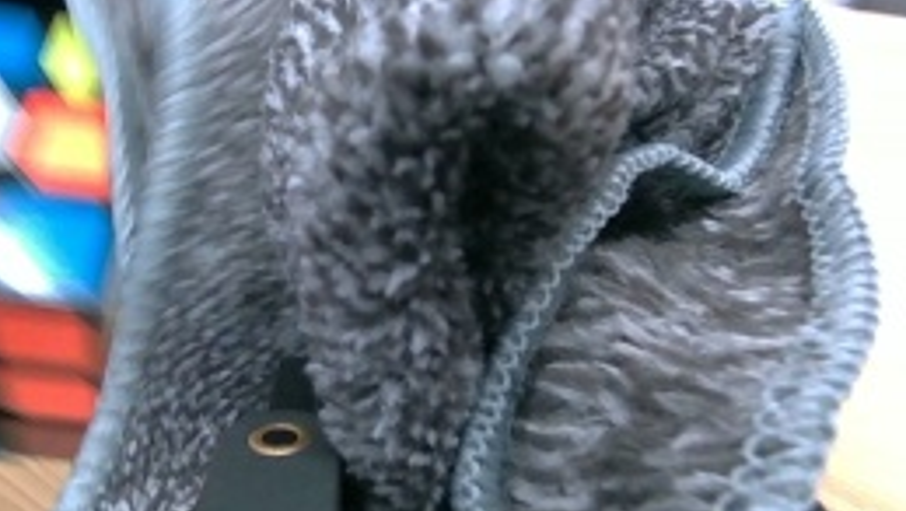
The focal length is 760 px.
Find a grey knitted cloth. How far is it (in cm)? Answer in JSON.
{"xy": [477, 127], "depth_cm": 6.5}
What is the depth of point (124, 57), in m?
0.108
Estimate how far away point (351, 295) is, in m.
0.071
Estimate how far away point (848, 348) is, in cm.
7.0
